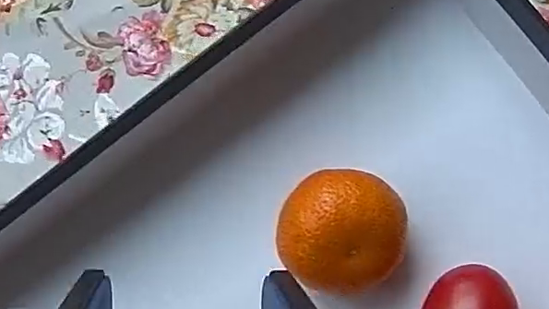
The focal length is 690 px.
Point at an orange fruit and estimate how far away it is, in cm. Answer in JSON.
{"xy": [341, 228], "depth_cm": 19.9}
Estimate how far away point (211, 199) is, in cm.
24.1
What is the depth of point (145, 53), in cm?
26.1
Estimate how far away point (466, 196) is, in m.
0.223
